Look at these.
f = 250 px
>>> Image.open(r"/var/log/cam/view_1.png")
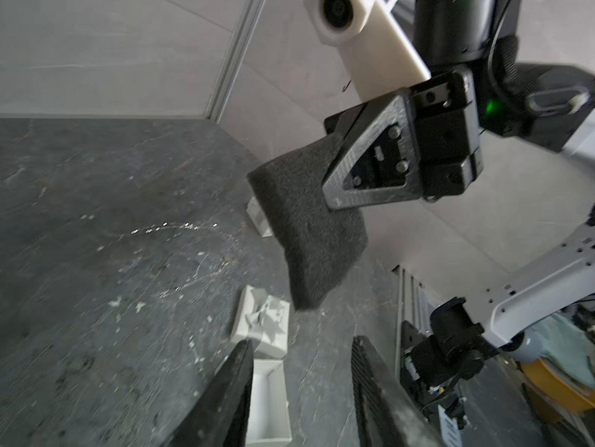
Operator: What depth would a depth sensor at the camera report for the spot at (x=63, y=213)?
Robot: Roughly 12.8 inches
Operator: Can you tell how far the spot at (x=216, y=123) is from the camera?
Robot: Roughly 32.2 inches
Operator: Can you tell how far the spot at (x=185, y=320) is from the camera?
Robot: Roughly 12.4 inches
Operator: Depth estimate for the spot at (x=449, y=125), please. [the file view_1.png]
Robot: Roughly 5.7 inches
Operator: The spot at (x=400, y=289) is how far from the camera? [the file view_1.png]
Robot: Roughly 25.5 inches
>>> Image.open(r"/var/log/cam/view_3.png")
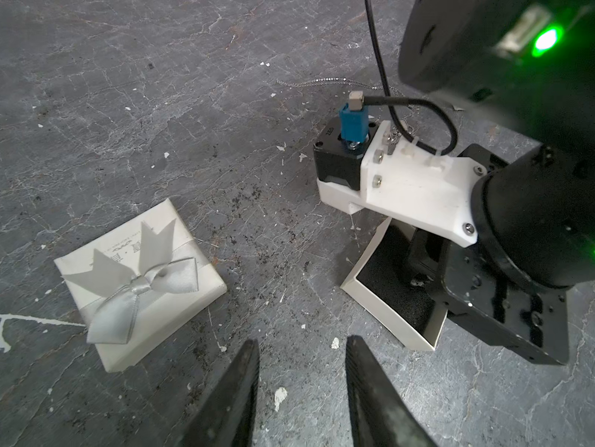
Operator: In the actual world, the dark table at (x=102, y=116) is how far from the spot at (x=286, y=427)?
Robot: Roughly 11.9 inches
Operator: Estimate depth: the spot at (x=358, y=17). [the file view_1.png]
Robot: Roughly 5.2 inches
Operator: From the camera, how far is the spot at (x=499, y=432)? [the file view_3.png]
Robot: Roughly 7.4 inches
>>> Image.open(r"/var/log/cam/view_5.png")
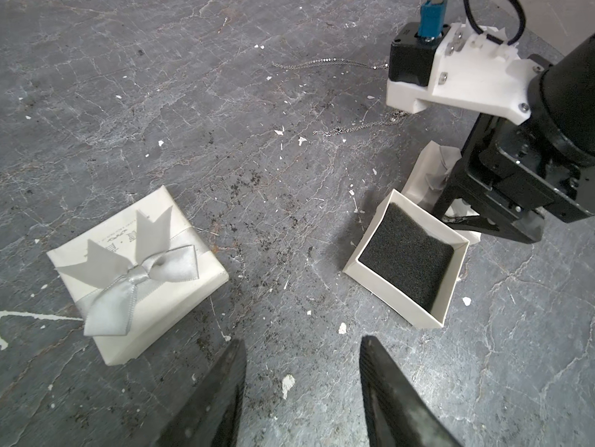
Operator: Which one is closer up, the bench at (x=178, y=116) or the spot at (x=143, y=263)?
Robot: The spot at (x=143, y=263)
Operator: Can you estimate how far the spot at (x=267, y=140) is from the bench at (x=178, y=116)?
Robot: Roughly 3.6 inches
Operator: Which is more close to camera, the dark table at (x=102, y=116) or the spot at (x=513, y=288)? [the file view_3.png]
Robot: The spot at (x=513, y=288)
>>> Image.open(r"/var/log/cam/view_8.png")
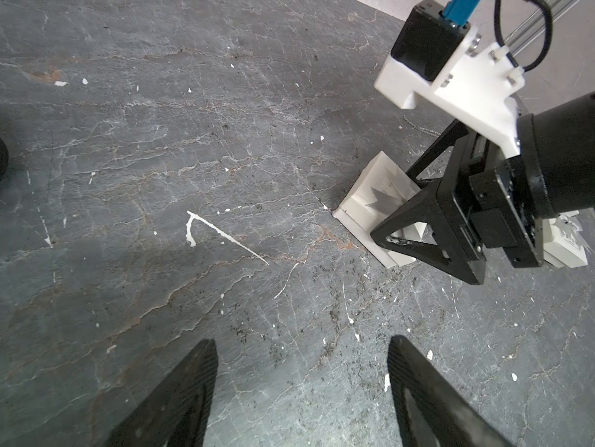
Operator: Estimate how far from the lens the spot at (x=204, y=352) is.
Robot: Roughly 3.5 inches
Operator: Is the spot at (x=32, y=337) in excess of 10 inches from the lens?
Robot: No
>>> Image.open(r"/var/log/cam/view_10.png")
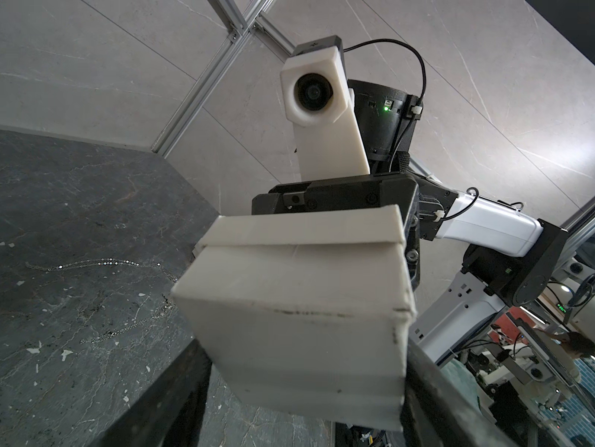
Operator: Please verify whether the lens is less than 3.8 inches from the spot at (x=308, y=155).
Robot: No
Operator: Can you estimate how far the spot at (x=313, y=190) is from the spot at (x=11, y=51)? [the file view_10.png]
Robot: Roughly 21.0 inches
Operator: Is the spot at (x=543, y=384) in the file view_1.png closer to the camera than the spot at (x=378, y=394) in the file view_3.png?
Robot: No
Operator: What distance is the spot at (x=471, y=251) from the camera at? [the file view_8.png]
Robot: Roughly 5.7 inches
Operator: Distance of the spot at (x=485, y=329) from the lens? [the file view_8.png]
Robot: Roughly 10.2 inches
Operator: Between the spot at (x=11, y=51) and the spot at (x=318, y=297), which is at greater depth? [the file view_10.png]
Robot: The spot at (x=11, y=51)
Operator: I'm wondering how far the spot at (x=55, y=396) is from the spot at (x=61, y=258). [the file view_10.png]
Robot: Roughly 6.3 inches
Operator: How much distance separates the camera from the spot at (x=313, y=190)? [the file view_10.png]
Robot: Roughly 6.8 inches
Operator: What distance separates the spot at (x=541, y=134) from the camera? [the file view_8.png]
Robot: Roughly 5.1 inches
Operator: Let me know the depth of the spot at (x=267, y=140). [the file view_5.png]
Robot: Roughly 9.8 inches
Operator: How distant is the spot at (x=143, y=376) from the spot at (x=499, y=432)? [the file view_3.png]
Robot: Roughly 10.2 inches
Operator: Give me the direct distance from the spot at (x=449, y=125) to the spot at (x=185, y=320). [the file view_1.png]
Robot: Roughly 12.9 inches
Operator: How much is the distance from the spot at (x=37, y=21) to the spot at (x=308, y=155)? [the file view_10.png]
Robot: Roughly 20.1 inches
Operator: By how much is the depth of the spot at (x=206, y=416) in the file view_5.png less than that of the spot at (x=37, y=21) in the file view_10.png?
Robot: 12.3 inches
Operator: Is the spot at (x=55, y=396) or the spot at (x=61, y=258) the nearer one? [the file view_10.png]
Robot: The spot at (x=55, y=396)
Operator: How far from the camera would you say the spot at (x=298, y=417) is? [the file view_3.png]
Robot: Roughly 6.9 inches
